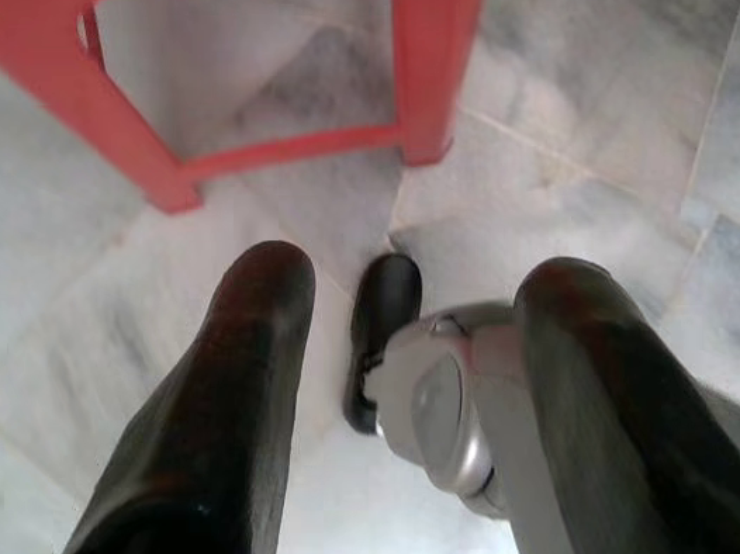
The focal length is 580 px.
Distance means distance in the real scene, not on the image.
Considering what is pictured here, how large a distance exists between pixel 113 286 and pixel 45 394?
14.2 cm

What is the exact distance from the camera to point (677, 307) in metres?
0.659

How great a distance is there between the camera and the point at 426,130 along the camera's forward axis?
0.515 meters

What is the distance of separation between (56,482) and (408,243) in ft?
1.554

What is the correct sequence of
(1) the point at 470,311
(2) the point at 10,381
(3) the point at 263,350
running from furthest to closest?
(2) the point at 10,381 > (1) the point at 470,311 > (3) the point at 263,350

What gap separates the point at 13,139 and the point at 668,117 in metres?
0.749

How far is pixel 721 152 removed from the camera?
66.0cm

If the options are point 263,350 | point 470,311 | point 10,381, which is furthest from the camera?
point 10,381

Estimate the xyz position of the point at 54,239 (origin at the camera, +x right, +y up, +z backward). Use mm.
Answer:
(-353, 41, -636)

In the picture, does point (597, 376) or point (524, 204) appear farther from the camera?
point (524, 204)

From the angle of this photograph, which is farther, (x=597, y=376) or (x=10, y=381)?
(x=10, y=381)

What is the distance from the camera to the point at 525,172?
2.137 feet

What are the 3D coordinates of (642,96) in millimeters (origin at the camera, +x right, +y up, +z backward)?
(317, 210, -657)

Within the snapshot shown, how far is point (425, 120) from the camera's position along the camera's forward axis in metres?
0.491

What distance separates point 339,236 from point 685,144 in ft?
1.371

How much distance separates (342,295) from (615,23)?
0.449 meters

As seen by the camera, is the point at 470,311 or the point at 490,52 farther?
the point at 490,52

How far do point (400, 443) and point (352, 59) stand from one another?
1.501 feet

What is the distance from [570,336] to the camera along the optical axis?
8.0 cm

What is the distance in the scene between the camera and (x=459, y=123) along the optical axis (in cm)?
64.9

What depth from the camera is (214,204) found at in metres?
0.639

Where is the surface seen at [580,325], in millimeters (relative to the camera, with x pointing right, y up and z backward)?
(29, -7, -80)

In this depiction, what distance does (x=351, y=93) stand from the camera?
0.644m
